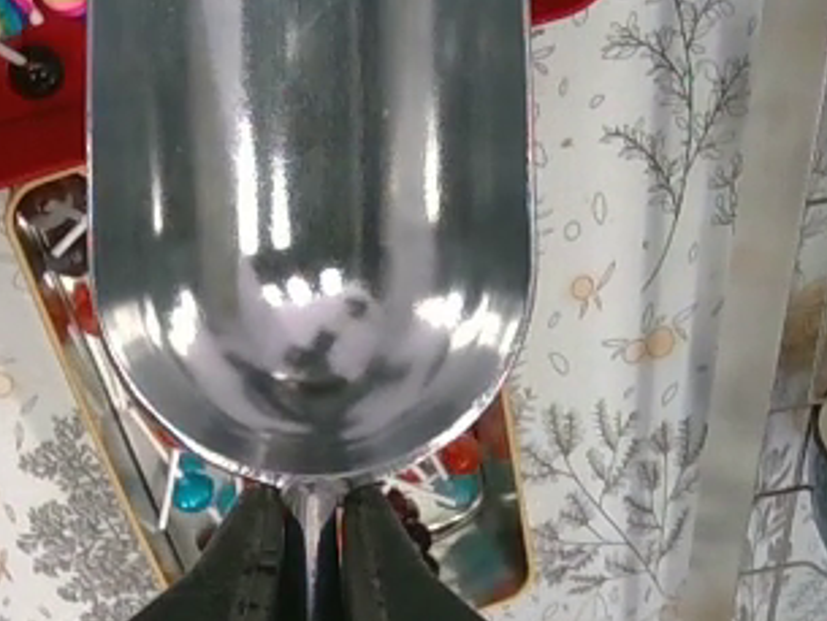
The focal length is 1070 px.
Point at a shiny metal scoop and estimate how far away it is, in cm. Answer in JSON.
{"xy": [310, 23], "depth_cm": 12.9}
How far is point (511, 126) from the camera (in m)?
0.13
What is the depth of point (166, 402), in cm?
13.5
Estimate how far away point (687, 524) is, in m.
0.43
